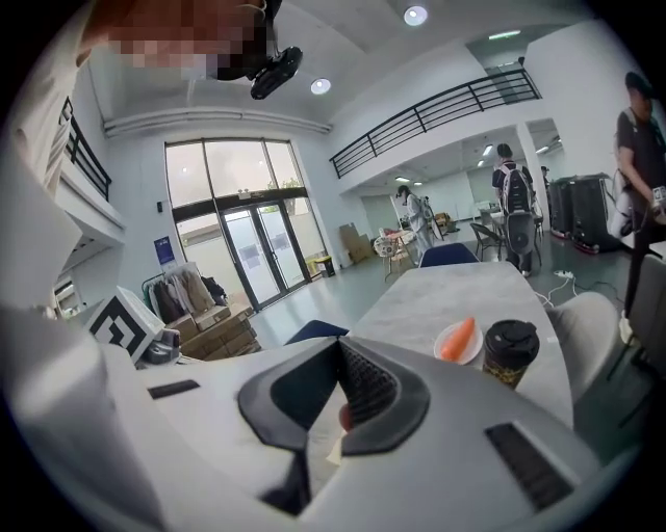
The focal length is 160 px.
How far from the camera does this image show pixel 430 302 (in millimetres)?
599

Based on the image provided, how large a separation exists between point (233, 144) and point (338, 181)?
10.861 feet

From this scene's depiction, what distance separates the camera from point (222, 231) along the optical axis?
9.776ft

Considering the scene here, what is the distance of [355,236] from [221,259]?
3833mm

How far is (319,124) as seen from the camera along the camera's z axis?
410.6 centimetres

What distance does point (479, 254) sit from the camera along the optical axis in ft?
8.104

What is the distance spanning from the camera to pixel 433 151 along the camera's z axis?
2.830m

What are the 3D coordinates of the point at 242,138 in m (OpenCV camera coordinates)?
(-2.462, -3.330, 3.201)

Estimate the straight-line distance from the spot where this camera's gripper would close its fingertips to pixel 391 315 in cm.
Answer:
59.3

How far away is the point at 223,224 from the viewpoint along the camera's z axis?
2986 mm

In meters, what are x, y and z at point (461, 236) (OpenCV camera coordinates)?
(3.820, -0.806, 3.990)

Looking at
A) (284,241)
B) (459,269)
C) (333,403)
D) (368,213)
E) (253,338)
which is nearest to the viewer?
(333,403)

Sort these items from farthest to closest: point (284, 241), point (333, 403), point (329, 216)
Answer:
point (329, 216)
point (284, 241)
point (333, 403)

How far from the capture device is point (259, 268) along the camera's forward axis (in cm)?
354.3

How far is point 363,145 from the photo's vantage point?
3936 mm

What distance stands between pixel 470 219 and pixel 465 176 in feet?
5.195

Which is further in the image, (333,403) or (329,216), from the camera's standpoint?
(329,216)

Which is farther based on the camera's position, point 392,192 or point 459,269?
point 392,192

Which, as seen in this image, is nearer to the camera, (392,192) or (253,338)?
(253,338)

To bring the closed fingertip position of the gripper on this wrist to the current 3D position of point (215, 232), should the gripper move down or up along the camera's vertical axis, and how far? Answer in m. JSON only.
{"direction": "up", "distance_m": 0.724}

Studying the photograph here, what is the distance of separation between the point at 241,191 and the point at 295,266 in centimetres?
232.2

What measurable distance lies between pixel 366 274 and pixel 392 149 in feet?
10.807

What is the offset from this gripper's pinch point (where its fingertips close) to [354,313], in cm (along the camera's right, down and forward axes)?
(29.0, 69.3, 215.2)

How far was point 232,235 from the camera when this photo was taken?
3157 millimetres

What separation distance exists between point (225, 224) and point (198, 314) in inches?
78.63

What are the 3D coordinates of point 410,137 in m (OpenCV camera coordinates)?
(1.808, -3.017, 2.978)

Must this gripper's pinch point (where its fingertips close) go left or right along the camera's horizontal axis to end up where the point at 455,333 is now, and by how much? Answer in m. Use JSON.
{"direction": "right", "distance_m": 0.349}
